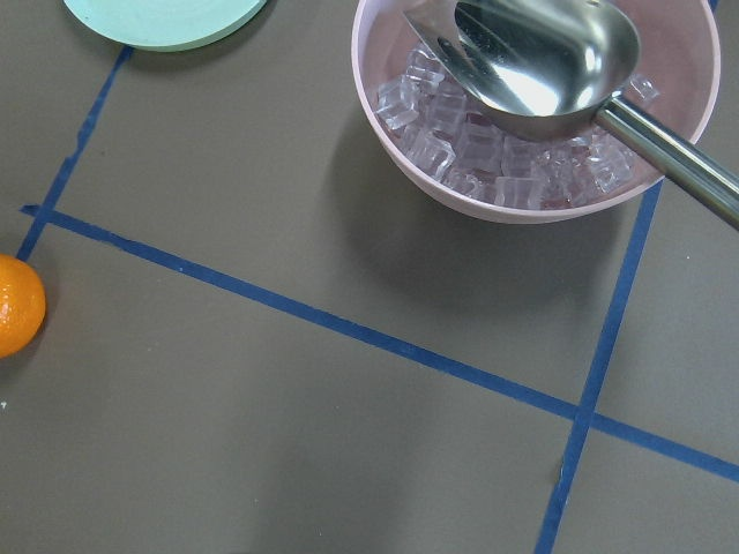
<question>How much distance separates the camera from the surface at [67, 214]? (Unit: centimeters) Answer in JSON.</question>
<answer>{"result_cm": 38.7}</answer>
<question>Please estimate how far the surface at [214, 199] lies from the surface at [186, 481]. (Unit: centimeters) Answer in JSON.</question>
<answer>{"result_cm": 19.3}</answer>
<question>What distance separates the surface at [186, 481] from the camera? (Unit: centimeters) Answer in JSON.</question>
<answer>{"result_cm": 34.7}</answer>
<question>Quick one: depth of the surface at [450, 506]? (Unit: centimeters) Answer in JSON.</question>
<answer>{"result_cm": 33.7}</answer>
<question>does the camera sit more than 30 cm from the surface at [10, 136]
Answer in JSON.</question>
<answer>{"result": true}</answer>
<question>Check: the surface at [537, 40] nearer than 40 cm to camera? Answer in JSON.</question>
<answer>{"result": true}</answer>
